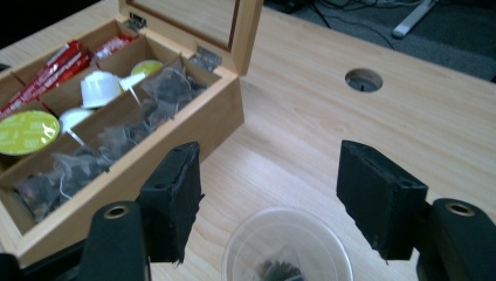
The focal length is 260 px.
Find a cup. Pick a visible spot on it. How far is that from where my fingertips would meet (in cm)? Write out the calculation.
Where the fingertips would meet: pixel (267, 155), depth: about 11.2 cm
Cup: pixel (101, 84), depth: about 27.0 cm
Forward = object depth - fingertip depth = 27.0 - 11.2 = 15.8 cm
Right of the fingertips: about -16.5 cm
Down from the fingertips: about -6.6 cm
Straight-line distance = sqrt(forward^2 + right^2 + down^2) = sqrt(15.8^2 + (-16.5)^2 + (-6.6)^2) = 23.8 cm
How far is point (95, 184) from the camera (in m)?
0.197
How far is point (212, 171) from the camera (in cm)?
28.2
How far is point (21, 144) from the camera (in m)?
0.233
